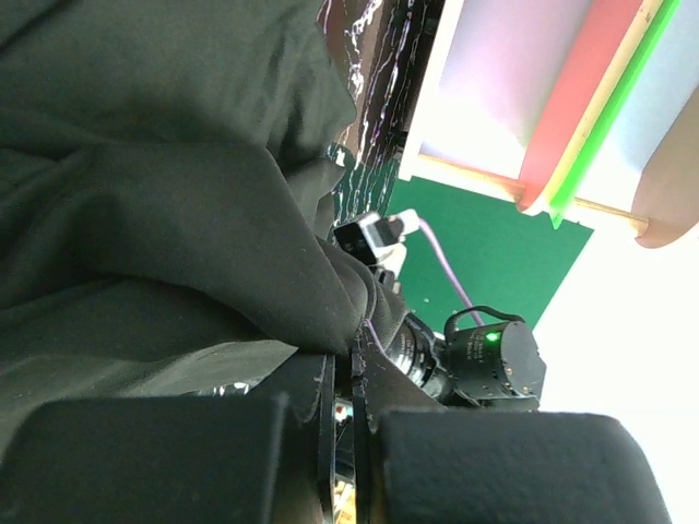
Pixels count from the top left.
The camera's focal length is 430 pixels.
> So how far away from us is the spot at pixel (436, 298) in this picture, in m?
0.759 meters
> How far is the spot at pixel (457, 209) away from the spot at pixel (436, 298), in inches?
6.8 inches
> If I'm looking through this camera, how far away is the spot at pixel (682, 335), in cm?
77.4 centimeters
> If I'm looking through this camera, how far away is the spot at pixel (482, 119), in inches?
24.8 inches
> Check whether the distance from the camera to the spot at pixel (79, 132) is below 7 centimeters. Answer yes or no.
no
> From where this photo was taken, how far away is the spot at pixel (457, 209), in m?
0.672 meters
